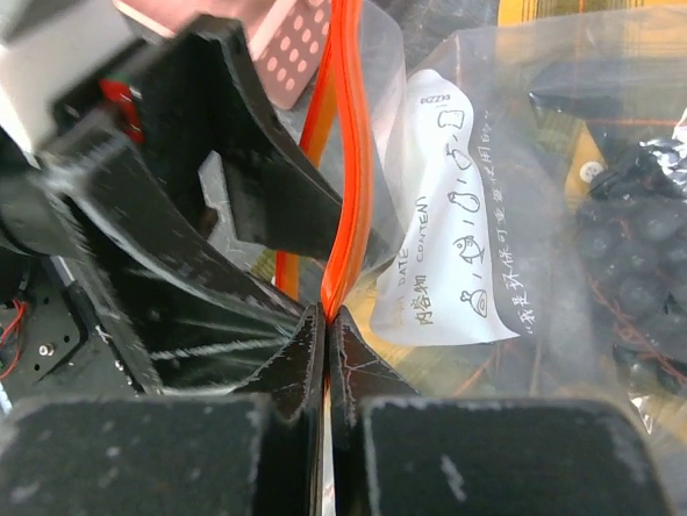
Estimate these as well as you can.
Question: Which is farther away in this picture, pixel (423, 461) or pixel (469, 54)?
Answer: I'd go with pixel (469, 54).

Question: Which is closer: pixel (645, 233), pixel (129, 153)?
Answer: Pixel (129, 153) is in front.

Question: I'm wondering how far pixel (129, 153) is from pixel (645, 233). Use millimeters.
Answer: Best guess: 265 millimetres.

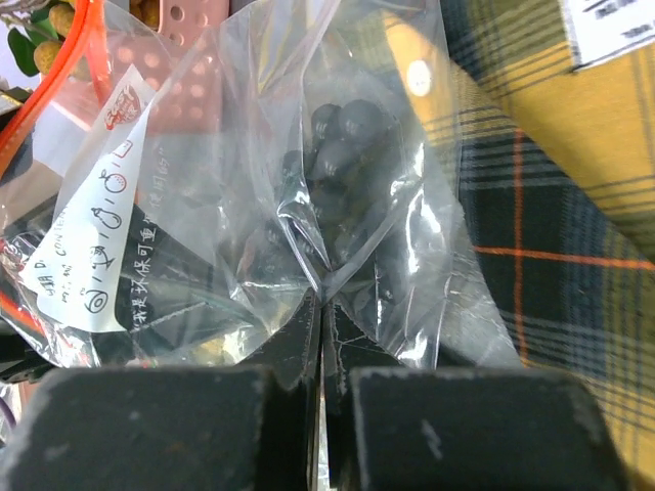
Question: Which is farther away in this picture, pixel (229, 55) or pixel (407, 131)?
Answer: I'd go with pixel (229, 55).

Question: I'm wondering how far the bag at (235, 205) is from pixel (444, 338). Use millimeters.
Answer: Best guess: 119 millimetres.

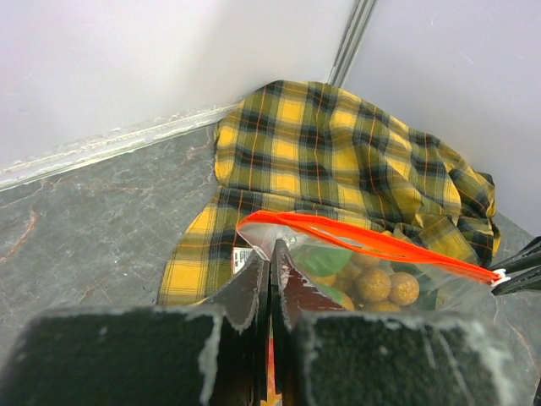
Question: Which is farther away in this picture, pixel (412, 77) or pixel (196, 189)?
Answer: I'd go with pixel (412, 77).

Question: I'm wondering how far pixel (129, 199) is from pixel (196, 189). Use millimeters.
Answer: Best guess: 106 millimetres.

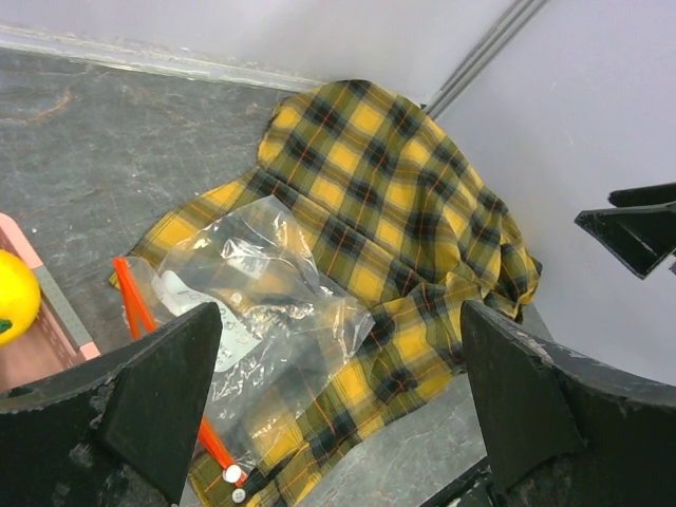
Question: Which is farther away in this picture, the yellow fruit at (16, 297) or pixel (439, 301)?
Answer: I'd go with pixel (439, 301).

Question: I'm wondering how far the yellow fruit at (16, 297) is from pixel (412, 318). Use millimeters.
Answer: Best guess: 469 millimetres.

